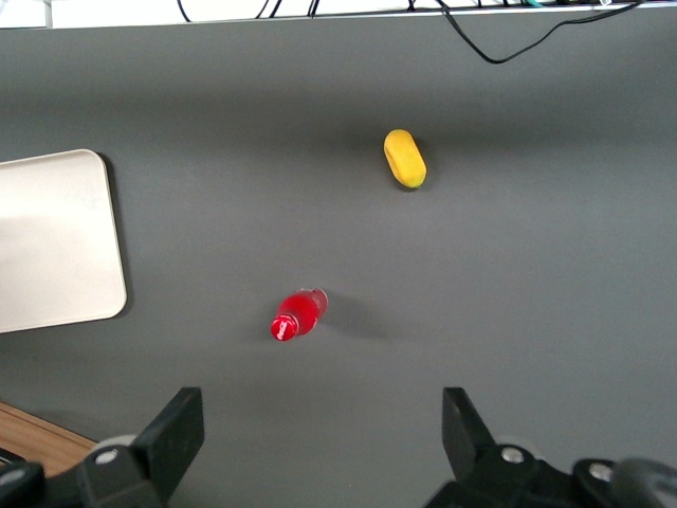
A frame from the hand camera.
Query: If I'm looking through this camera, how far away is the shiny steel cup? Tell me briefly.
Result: I don't see a shiny steel cup.
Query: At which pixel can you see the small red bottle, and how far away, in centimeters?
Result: (298, 315), 51.0 centimeters
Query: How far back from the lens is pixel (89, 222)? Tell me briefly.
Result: Pixel (89, 222) has a depth from the camera of 66.9 centimeters.
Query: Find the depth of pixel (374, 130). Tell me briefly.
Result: In this image, the depth of pixel (374, 130) is roughly 63.2 centimeters.
